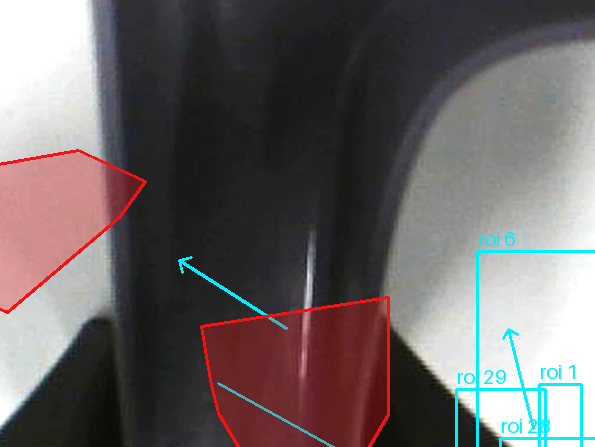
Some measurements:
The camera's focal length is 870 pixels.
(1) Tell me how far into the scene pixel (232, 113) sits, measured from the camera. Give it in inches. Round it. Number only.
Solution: 5
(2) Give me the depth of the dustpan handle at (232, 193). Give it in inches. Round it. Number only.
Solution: 5
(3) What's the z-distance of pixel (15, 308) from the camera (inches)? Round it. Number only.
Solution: 5
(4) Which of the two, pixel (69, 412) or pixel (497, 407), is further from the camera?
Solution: pixel (497, 407)
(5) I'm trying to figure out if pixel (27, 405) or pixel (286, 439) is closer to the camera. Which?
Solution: pixel (27, 405)
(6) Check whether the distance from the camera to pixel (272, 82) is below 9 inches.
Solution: yes
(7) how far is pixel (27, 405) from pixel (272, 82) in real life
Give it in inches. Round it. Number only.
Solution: 2
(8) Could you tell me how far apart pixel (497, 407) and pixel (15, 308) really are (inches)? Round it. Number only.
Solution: 3
